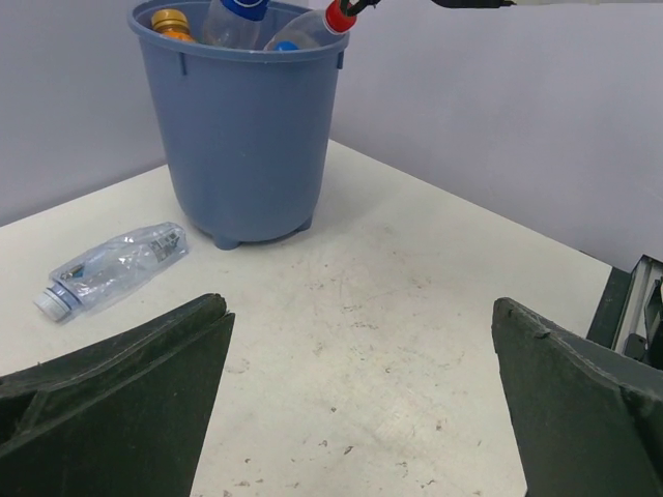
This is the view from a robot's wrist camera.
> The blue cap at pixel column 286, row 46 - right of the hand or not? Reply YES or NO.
NO
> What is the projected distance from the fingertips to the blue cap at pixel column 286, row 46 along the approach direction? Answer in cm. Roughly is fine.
roughly 38 cm
